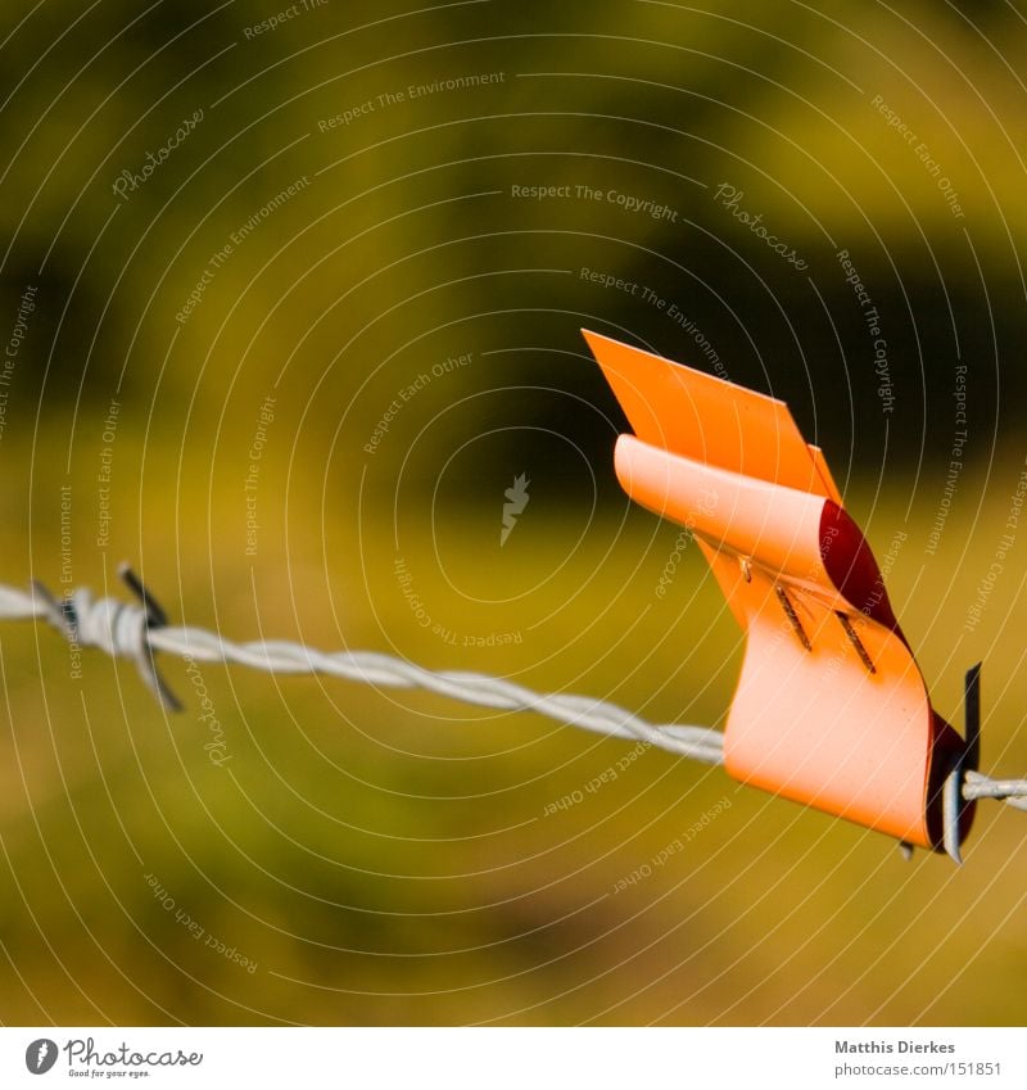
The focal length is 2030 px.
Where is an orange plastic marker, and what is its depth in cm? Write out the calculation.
Location: (788, 601)
Endpoints: (600, 335), (931, 847)
Size in the image = sqrt((931 - 600)^2 + (847 - 335)^2) = 610 px
Actual size ≈ 7.6 cm
Distance from the camera = focal length * actual size / size in the image = 2030 * 7.6 / 610 = 25.3 cm
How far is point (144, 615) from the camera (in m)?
0.303
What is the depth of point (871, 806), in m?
0.257
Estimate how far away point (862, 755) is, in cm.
25.6
